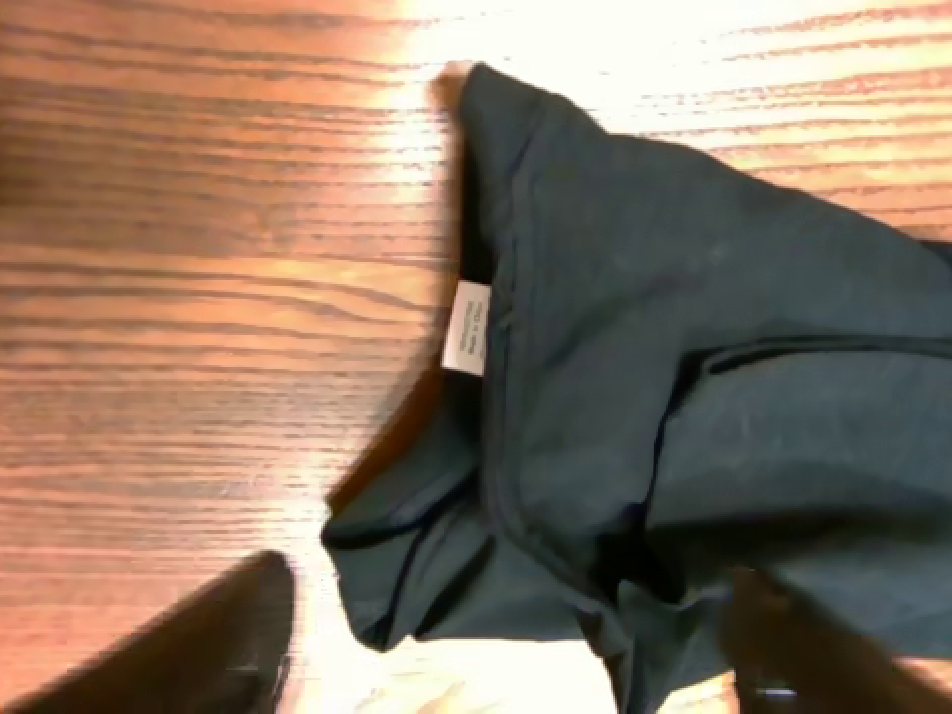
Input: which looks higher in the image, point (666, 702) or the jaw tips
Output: the jaw tips
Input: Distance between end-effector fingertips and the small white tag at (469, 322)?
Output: approx. 0.108 metres
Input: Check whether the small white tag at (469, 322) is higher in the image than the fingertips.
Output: yes
